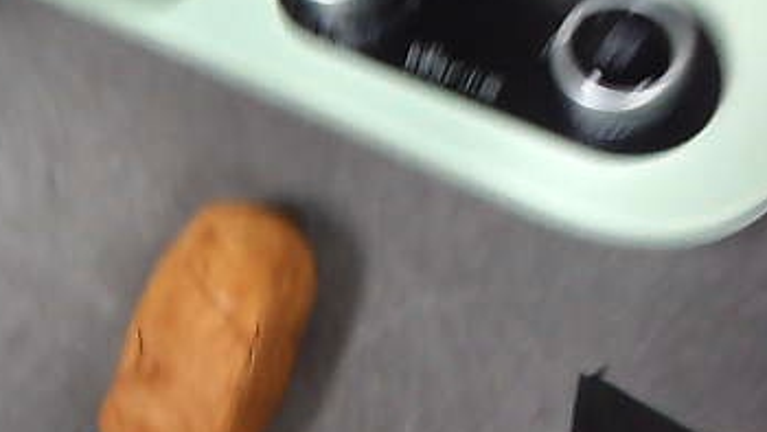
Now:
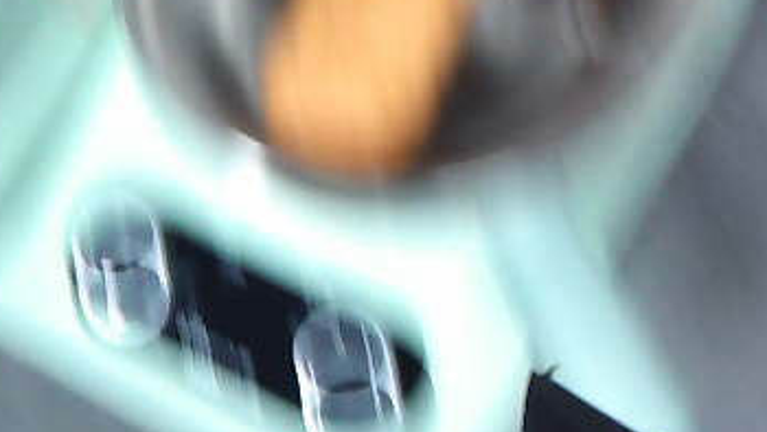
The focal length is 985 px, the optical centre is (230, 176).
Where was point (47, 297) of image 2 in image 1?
[255, 8]
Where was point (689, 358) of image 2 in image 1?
out of view
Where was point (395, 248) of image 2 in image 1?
out of view
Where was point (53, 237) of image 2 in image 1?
out of view
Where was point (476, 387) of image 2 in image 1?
out of view
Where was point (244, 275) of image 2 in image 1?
out of view
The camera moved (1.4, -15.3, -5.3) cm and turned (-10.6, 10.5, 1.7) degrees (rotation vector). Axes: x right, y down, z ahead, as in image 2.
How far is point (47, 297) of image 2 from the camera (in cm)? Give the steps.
Match in image 1: (255, 8)
Lens distortion: small
With the camera's turn undone = (255, 8) rotated by (10.6, -10.5, -1.7) degrees = (61, -190)
Disparity in y = -190 - 297 = -487 px
Pixels from centre = -190 - 176 = -366 px
Depth = (focal length * move down - pixels from centre * move ahead) / disparity = (985 * (-15.3) - (-366) * (-5.3)) / (-487) = (-15070.5 - 1939.8) / (-487) = -17010.3 / (-487) = 34.9 cm
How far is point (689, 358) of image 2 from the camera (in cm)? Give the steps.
Match in image 1: out of view, so can't triangulate
Depth: about 36.3 cm
